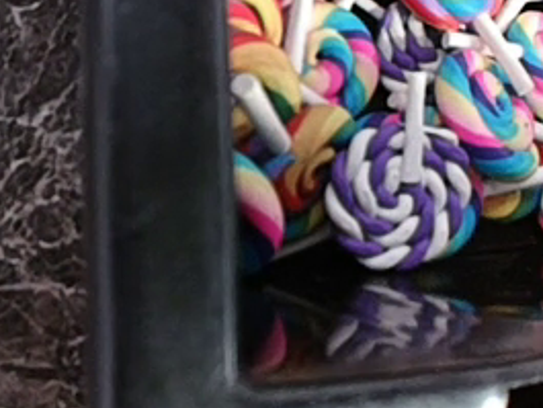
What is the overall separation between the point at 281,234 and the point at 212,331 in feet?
0.188

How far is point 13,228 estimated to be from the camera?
0.132 m

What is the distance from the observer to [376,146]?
0.113 metres

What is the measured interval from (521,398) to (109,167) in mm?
39

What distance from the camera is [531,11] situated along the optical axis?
0.457 feet

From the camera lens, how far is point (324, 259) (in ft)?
0.400

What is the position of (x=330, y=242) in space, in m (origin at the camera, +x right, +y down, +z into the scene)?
(0.010, 0.007, 0.121)

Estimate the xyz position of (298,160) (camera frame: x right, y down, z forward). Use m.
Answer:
(0.004, -0.007, 0.108)

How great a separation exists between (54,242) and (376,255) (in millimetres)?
64

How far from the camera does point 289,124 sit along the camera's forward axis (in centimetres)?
10.8

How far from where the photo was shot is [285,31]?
116 mm

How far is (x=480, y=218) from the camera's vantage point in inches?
5.29

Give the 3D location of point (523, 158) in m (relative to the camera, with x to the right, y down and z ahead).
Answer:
(0.047, -0.008, 0.124)

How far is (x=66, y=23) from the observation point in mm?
132

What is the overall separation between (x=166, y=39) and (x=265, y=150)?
0.189 feet

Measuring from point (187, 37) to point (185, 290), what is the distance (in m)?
0.017

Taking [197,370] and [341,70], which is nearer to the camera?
[197,370]

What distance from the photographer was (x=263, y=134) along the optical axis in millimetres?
103

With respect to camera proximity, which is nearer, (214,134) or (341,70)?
(214,134)
